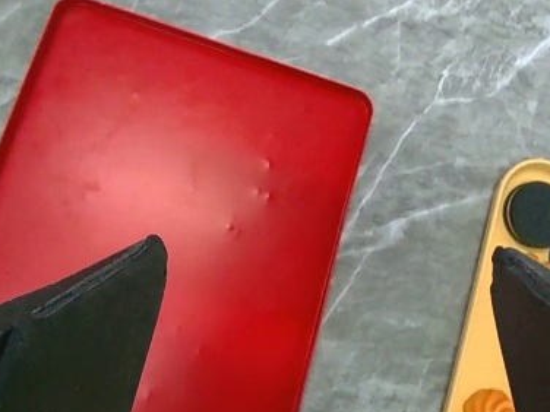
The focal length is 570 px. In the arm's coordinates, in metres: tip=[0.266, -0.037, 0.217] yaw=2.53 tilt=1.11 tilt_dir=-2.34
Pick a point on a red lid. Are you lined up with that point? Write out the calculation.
Red lid: pixel (225, 288)
Going straight down, the gripper lands at: (237, 283)
Offset right in the picture ≈ -0.006 m
Offset up in the picture ≈ -0.003 m
Picture right, in the arm's axes = (cos(yaw), sin(yaw)) = (cos(2.53), sin(2.53)) = (-0.819, 0.574)
Picture up, in the arm's axes = (-sin(yaw), cos(yaw)) = (-0.574, -0.819)
Move = offset right × picture right + offset up × picture up = -0.006 × (-0.819, 0.574) + (-0.003) × (-0.574, -0.819) = (0.007, -0.001) m
Target = tip + move = (0.266, -0.037) + (0.007, -0.001) = (0.273, -0.038) m
Distance to move = √(0.007² + (-0.001)²) = 0.007 m
Lined up (within 0.02 m)? 0.007 < 0.02, so yes
